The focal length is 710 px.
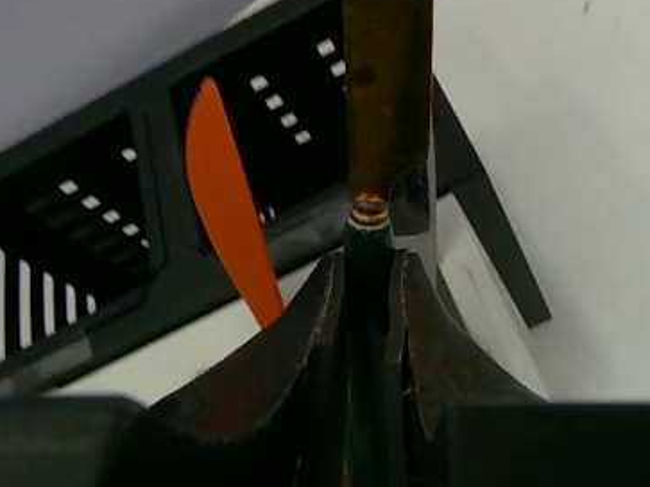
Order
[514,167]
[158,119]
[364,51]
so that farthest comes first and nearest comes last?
[514,167]
[158,119]
[364,51]

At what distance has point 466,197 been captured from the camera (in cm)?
19.2

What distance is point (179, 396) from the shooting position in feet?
0.27

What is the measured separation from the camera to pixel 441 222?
0.18 metres

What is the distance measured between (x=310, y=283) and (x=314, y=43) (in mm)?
150

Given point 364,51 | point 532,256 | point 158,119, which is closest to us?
point 364,51

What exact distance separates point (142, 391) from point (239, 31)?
12.9 cm

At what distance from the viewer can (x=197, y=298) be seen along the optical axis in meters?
0.20

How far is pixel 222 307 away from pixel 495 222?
8.1cm

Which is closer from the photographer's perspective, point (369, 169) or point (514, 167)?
point (369, 169)

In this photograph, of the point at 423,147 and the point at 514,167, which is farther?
the point at 514,167

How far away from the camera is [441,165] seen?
193mm

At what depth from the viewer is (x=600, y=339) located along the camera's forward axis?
0.921ft

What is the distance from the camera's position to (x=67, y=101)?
484 millimetres

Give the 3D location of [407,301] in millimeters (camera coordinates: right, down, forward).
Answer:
(13, 9, 114)

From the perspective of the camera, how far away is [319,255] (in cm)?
19.7

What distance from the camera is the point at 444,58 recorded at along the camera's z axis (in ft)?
1.24

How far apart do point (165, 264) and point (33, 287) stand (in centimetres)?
9.0

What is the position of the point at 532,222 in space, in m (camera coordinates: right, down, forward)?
(0.094, -0.009, 0.315)

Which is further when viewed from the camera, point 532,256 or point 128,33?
point 128,33

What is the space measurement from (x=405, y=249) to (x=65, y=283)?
0.668ft

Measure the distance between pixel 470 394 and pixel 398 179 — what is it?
0.208ft

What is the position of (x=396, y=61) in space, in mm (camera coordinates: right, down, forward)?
(13, -32, 122)
